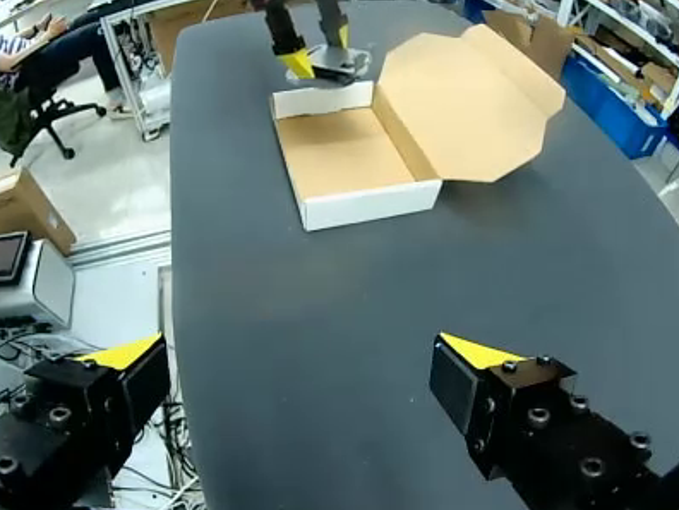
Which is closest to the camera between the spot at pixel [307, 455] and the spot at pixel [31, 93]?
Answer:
The spot at pixel [307, 455]
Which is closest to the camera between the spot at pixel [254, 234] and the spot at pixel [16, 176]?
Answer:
The spot at pixel [254, 234]
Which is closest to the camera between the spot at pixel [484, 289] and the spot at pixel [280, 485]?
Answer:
The spot at pixel [280, 485]
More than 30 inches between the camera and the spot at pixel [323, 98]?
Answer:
No
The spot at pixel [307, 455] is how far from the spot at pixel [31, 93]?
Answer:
78 inches
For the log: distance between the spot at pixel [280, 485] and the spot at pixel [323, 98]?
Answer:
18 inches
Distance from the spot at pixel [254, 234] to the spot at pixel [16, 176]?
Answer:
44 inches
